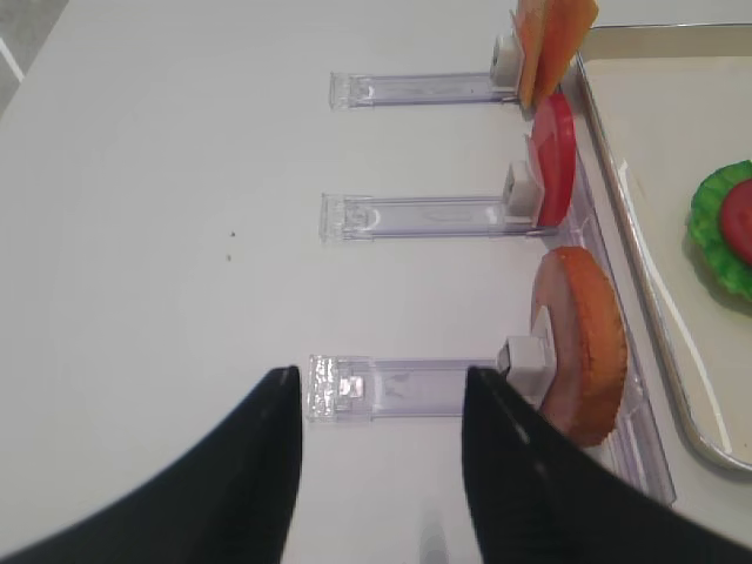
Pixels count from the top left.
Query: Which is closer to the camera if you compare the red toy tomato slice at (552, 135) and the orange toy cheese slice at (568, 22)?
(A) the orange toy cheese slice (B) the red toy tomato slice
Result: (B) the red toy tomato slice
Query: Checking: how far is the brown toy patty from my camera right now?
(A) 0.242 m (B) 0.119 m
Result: (A) 0.242 m
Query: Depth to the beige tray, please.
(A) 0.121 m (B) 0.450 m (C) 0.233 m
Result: (B) 0.450 m
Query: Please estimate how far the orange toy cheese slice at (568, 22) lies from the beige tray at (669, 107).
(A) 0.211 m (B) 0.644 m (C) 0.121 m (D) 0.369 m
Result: (C) 0.121 m
